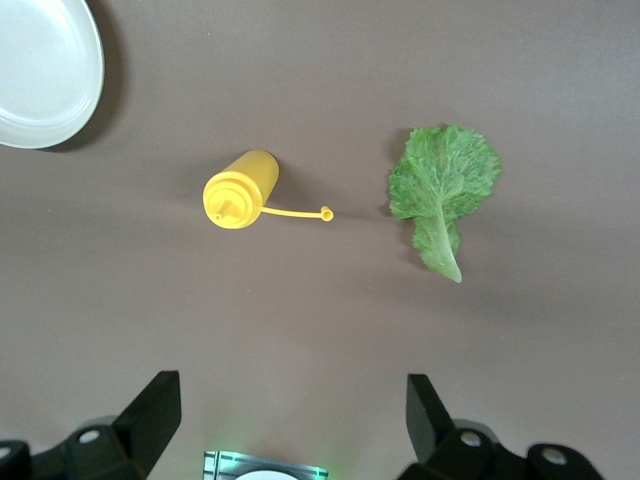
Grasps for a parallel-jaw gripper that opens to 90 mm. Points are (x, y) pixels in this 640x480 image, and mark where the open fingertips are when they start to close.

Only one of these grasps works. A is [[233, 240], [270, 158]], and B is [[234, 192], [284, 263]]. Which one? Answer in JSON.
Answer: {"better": "A", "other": "finger_hits_object"}

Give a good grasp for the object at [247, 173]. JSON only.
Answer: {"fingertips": [[208, 158], [261, 233]]}

